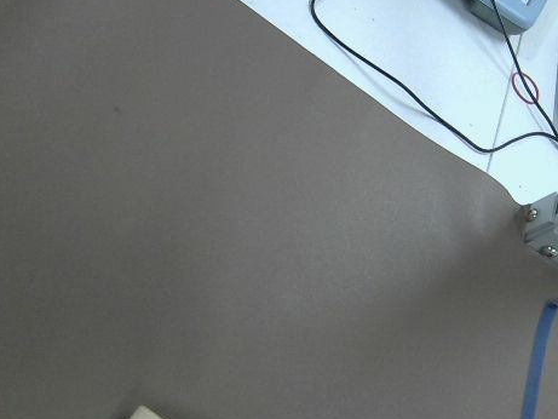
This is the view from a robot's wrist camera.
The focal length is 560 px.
1. How far from the camera would you say the point at 46,311 is?
A) 9.2 inches
B) 19.3 inches
A
2. dist the point at 96,383 to the point at 269,286?
A) 6.4 inches
B) 2.3 inches
C) 3.8 inches
C
3. Is the point at 269,286 more distant from the camera than 5.8 inches?
A) Yes
B) No
A
4. Quick sanity check: the point at 96,383 more than 6 inches out from the camera?
A) No
B) Yes
B
5. Measure how far the point at 187,299 and the point at 119,173 are from each other.
A) 2.7 inches
B) 5.3 inches
C) 10.2 inches
D) 1.4 inches
A
6. need distance the point at 46,311 to the point at 136,199
A) 2.7 inches
B) 12.8 inches
C) 27.8 inches
D) 5.9 inches
A
7. Measured from the camera, is the point at 136,199 farther than the point at 295,58?
A) Yes
B) No
B
